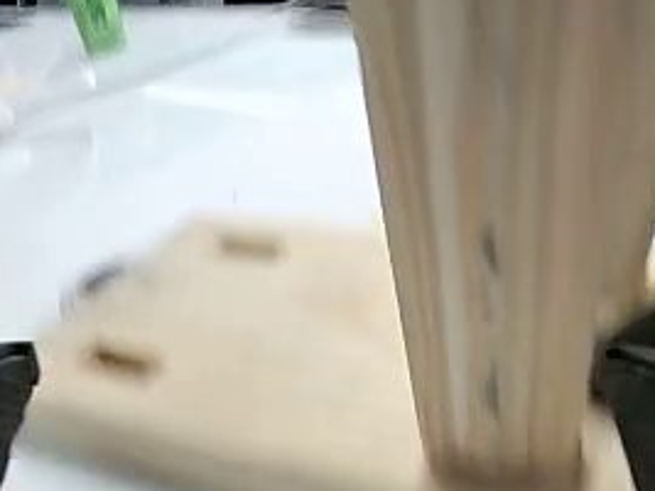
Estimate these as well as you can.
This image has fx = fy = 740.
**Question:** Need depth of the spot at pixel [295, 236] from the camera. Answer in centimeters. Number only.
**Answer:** 30.6

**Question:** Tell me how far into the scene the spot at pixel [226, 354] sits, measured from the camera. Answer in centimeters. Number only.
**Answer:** 24.2

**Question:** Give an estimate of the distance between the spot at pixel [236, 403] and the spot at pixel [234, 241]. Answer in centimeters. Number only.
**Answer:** 10.7

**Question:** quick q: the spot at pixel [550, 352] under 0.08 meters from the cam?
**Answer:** No

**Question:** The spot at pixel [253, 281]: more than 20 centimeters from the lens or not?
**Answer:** Yes

